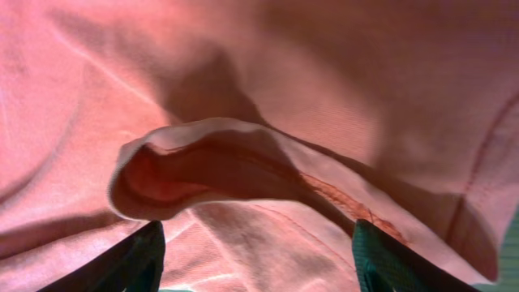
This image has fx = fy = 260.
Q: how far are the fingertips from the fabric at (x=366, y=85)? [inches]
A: 2.8 inches
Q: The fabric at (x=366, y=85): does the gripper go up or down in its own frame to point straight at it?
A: up
